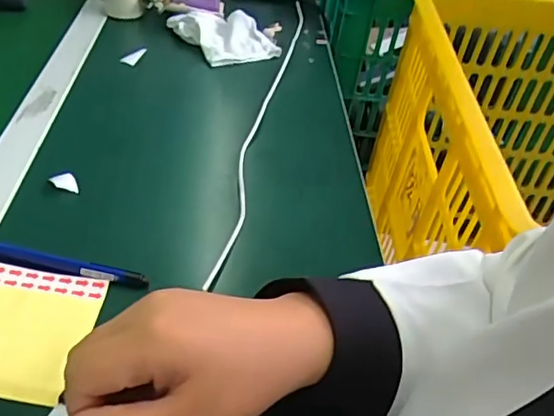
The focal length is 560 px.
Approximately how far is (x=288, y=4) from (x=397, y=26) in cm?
16.2

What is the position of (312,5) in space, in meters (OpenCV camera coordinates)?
(0.050, -0.302, 0.859)

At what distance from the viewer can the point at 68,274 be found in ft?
1.240

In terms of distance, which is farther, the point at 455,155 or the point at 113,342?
the point at 455,155

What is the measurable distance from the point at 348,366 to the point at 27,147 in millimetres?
423

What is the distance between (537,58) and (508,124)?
0.339 feet

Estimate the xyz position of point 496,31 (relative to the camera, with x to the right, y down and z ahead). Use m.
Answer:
(0.274, -0.223, 0.759)

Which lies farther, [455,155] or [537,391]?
[455,155]

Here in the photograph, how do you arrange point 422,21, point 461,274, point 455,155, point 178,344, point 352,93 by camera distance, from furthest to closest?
point 352,93 → point 422,21 → point 455,155 → point 461,274 → point 178,344

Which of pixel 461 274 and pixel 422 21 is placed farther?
pixel 422 21

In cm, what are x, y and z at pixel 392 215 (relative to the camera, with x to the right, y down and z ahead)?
(14.4, 1.0, 73.6)

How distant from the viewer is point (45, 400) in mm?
302

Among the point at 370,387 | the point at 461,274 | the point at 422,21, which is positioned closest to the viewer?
the point at 370,387

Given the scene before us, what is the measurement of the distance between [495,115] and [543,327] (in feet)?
2.144

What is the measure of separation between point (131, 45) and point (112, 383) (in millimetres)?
534

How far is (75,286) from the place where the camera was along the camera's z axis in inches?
14.65

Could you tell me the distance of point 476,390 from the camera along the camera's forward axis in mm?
249

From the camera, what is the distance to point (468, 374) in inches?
9.98

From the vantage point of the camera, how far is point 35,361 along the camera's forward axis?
1.052ft

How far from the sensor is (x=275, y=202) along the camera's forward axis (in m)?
0.520

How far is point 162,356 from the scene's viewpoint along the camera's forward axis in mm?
222

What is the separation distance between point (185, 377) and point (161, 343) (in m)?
0.017

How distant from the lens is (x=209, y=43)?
684 millimetres
